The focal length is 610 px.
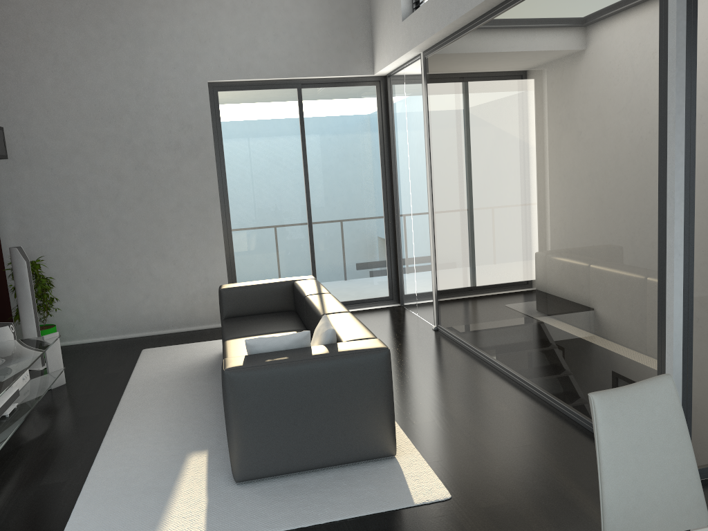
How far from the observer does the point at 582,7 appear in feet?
10.9

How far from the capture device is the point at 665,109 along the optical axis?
9.18ft

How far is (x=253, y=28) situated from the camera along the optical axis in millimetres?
6618

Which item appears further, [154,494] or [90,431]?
[90,431]

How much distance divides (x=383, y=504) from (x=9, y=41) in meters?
5.85

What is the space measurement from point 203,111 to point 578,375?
4760 millimetres

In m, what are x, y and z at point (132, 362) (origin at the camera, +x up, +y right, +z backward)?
(-0.92, -2.09, -5.78)

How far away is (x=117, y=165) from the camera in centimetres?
650

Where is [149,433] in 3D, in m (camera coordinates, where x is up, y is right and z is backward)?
(-1.11, -1.36, -4.08)

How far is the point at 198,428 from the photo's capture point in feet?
13.4

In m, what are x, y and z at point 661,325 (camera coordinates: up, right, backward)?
(-0.29, 1.49, -2.97)

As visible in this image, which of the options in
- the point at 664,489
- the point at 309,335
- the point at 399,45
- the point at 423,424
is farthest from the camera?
the point at 399,45

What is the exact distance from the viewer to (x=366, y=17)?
6865 millimetres

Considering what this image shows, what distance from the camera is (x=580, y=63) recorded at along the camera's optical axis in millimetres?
3400

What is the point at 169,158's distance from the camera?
21.7 ft

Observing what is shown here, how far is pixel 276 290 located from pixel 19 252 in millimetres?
2351

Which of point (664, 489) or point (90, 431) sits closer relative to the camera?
point (664, 489)

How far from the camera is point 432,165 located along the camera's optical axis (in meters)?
5.85

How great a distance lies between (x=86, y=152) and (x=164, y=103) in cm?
97

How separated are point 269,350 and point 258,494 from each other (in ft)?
2.49

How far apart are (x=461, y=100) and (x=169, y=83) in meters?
3.25

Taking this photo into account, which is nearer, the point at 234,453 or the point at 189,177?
the point at 234,453

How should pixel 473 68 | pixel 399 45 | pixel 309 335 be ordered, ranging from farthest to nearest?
pixel 399 45 → pixel 473 68 → pixel 309 335
